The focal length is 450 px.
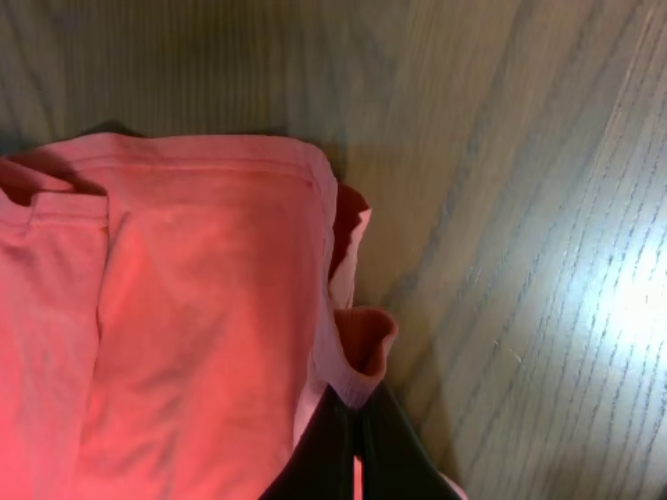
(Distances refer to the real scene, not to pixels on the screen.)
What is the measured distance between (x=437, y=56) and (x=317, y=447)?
0.185 m

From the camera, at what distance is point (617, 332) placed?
214 millimetres

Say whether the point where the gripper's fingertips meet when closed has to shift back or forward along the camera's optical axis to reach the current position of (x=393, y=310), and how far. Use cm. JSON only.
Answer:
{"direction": "forward", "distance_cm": 14.6}

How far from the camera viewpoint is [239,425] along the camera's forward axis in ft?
0.932

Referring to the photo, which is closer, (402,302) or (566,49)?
(566,49)

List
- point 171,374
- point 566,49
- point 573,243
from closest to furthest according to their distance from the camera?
1. point 566,49
2. point 573,243
3. point 171,374

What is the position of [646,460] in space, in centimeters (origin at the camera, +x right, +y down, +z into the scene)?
(16.5, 11.1, 22.8)

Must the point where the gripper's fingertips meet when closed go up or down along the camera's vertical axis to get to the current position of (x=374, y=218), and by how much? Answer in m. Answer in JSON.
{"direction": "up", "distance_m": 0.050}

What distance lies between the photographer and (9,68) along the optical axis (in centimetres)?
25.9

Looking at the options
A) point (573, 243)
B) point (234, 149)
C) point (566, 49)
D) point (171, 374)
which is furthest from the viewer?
point (171, 374)

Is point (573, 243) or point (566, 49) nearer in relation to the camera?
point (566, 49)

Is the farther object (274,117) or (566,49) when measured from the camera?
(274,117)

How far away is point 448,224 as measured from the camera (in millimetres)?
220

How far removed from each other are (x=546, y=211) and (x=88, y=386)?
299 mm

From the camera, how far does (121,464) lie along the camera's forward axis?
1.059 feet

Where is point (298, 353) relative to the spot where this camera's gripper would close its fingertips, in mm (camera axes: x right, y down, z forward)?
(-24, 24, 164)

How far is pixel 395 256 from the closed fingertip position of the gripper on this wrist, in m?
0.143

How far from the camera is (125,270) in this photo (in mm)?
269

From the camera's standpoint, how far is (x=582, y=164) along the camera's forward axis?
0.197 metres

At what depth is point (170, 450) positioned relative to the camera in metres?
0.304

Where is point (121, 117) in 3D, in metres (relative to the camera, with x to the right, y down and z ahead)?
(-0.115, -0.072, 0.249)

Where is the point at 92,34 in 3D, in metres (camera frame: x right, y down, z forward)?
(-0.126, -0.113, 0.240)

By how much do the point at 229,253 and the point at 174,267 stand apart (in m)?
0.036

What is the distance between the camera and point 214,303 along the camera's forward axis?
0.861ft

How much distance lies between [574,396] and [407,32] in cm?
19.9

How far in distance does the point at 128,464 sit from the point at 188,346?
0.379 feet

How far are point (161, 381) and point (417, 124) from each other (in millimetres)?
219
